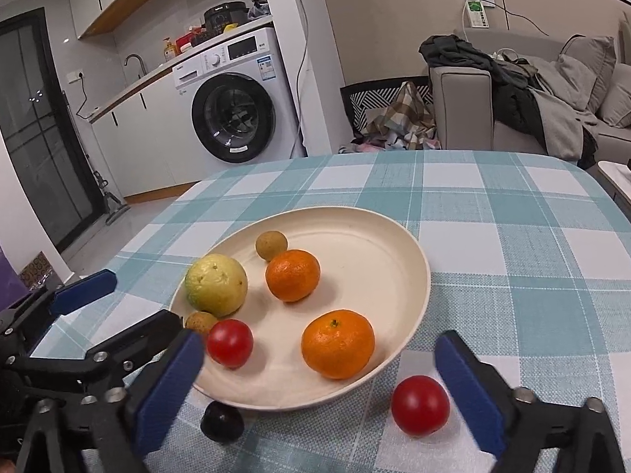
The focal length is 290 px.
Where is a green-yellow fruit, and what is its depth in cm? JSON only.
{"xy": [217, 284], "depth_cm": 19.3}
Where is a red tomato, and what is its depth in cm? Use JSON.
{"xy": [230, 343], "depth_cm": 16.7}
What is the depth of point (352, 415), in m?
0.14
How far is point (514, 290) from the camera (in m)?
0.18
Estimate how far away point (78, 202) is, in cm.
166.6
